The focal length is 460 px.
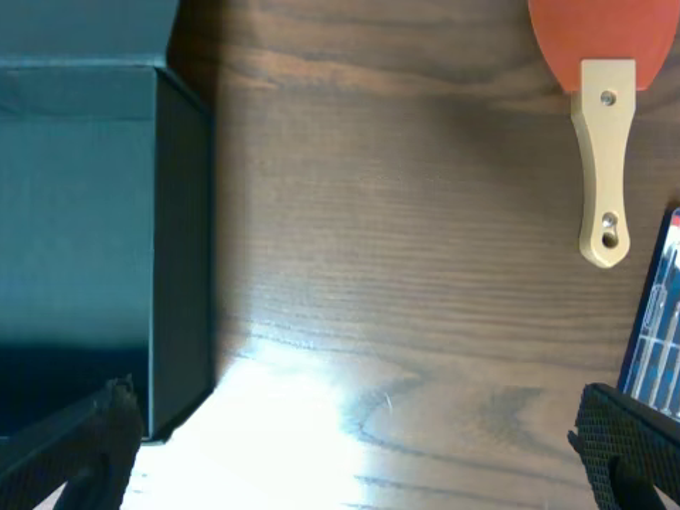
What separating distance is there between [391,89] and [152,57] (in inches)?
5.72

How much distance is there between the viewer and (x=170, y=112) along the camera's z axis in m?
0.239

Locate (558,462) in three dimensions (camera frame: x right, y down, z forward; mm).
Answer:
(142, 134, 291)

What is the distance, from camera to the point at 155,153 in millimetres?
222

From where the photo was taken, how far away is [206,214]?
0.288 metres

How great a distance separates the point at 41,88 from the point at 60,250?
102 millimetres

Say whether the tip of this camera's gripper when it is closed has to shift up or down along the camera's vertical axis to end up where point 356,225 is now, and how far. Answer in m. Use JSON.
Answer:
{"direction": "up", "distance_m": 0.053}

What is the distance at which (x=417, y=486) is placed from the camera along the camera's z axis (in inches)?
11.59

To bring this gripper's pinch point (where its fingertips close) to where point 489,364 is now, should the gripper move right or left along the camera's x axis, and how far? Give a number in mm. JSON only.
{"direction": "right", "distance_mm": 94}

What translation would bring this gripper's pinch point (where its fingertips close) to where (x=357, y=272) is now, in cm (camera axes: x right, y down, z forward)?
(0.9, -2.3, 20.1)

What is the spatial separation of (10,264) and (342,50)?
0.256 metres

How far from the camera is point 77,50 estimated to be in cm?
22.4

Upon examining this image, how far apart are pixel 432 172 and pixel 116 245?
0.209 m

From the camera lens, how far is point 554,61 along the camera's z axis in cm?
27.9

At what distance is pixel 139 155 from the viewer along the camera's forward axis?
0.979 ft

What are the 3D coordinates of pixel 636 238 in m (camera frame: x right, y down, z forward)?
(0.192, -0.011, 0.290)

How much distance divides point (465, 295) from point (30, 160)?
0.294 meters

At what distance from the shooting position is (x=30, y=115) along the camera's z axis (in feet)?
0.955

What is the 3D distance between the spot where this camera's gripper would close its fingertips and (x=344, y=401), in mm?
210

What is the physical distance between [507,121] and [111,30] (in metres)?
0.233

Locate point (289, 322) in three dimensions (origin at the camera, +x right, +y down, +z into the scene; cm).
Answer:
(-3.2, 4.3, 29.8)

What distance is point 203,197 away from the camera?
0.934 feet
